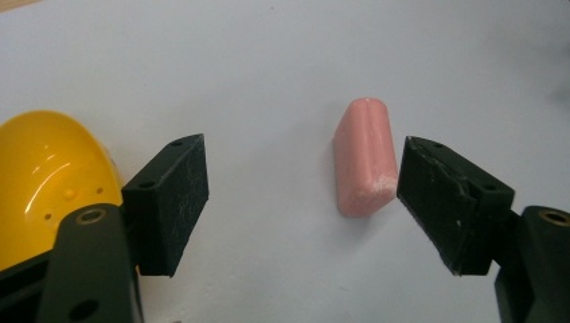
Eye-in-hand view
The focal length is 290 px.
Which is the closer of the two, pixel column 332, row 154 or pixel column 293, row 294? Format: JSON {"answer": "pixel column 293, row 294"}
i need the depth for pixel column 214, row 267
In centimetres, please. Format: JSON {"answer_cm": 19.8}
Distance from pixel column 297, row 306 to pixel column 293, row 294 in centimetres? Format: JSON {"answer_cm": 0.8}
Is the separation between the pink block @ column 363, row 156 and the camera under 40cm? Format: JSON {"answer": true}
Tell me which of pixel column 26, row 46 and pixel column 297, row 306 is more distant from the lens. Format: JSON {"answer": "pixel column 26, row 46"}
